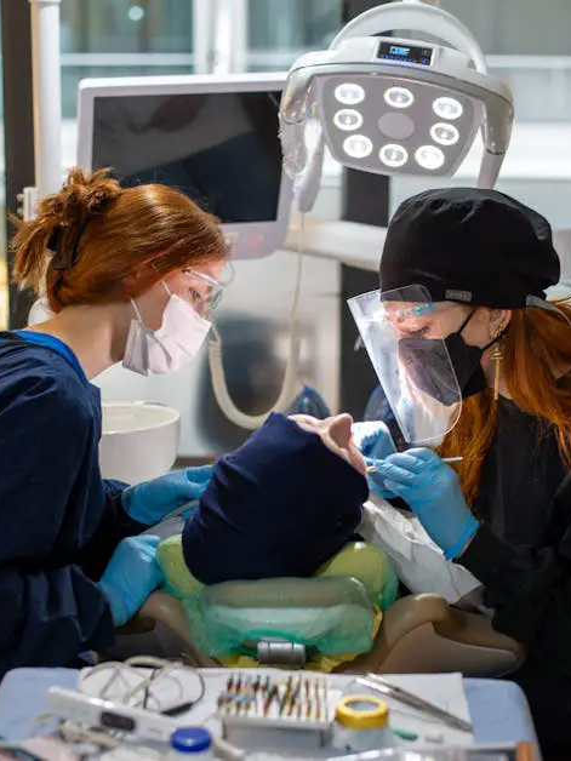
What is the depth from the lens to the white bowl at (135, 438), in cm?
246.1
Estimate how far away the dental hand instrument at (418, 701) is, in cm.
146.3
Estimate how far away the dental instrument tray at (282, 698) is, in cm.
143.2
